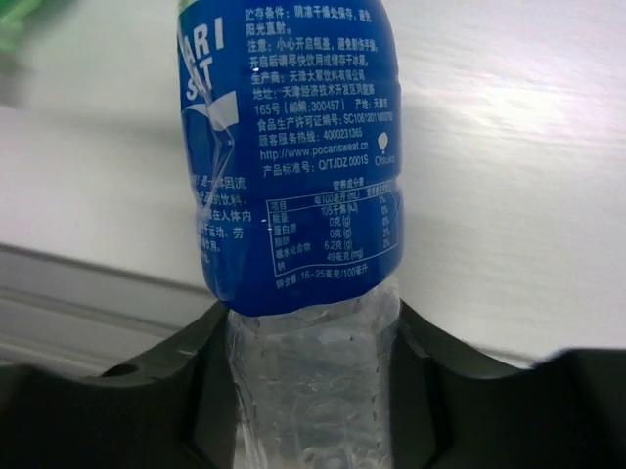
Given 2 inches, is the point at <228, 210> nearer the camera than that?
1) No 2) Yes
1)
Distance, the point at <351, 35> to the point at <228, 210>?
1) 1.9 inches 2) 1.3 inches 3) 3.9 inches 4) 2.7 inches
1)
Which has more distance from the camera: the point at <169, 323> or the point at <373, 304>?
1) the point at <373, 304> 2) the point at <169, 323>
2)
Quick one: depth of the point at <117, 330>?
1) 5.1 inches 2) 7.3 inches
2)
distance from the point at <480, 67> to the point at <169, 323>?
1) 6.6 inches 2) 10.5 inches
1)
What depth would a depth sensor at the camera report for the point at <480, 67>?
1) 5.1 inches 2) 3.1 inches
1)
